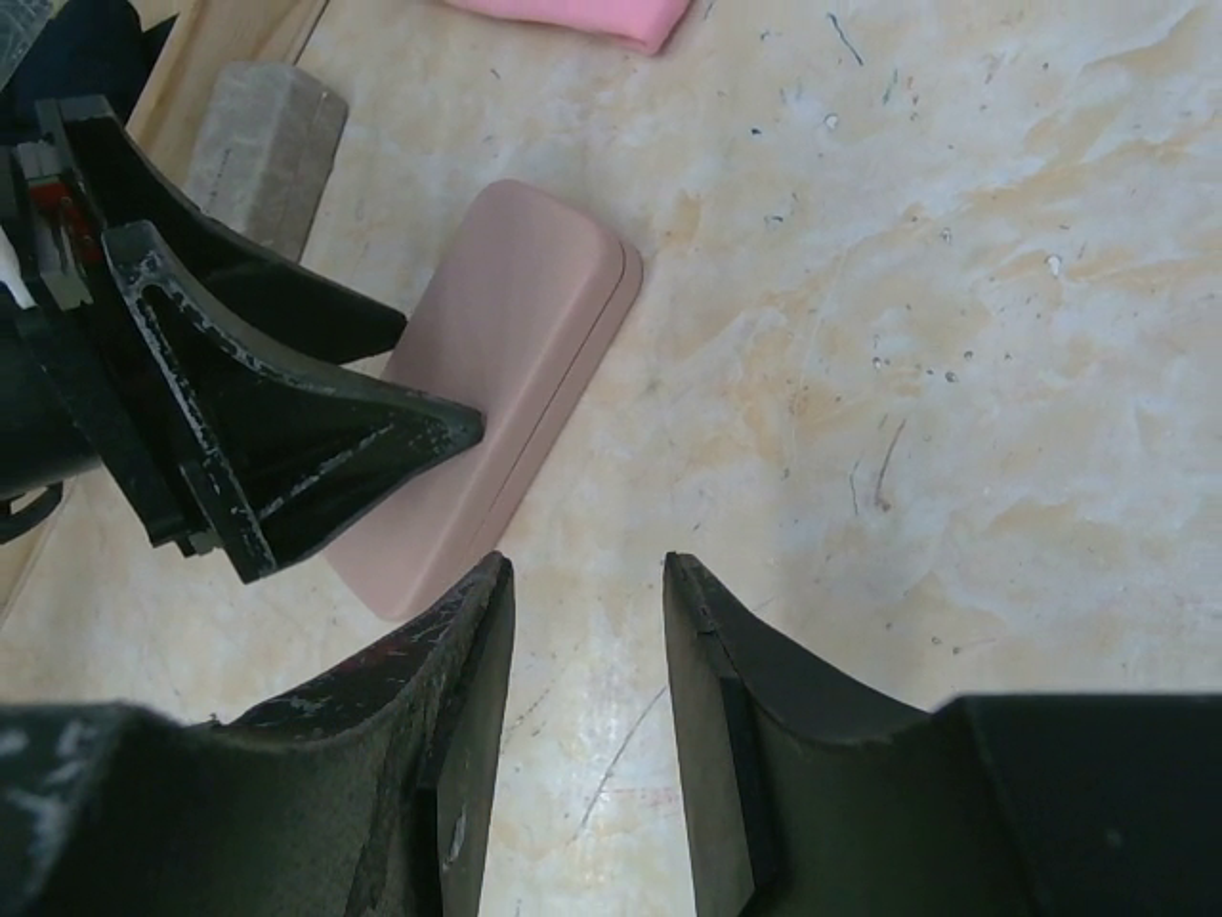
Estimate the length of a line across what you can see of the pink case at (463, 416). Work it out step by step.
Actual size ≈ 15.9 cm
Opposite edges: (363, 600), (575, 211)
Apparent size = √((575 - 363)² + (600 - 211)²) = 443 px
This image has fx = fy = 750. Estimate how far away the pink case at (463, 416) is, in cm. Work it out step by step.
Depth = focal length · actual size / apparent size = 750 · 15.9 / 443 = 26.9 cm
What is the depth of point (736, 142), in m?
0.258
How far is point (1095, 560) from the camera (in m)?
0.188
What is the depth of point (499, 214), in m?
0.267
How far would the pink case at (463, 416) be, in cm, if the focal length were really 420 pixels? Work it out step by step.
Depth = focal length · actual size / apparent size = 420 · 15.9 / 443 = 15.1 cm
